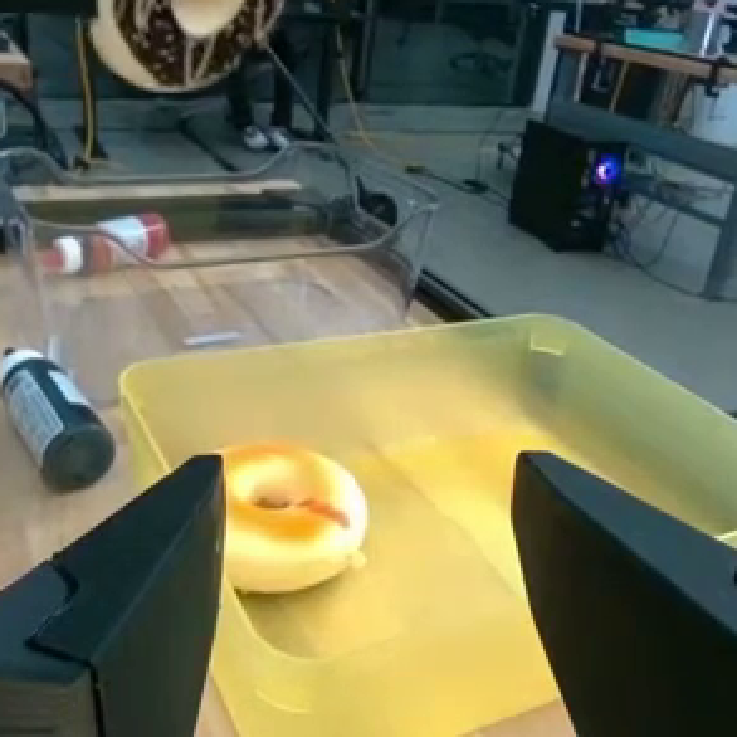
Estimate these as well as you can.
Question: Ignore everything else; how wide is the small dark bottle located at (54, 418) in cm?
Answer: 3.4 centimetres or so.

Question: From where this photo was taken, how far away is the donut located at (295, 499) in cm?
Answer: It's roughly 35.7 centimetres from the lens.

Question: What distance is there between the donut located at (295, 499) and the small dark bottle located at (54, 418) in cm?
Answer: About 12.0 centimetres apart.

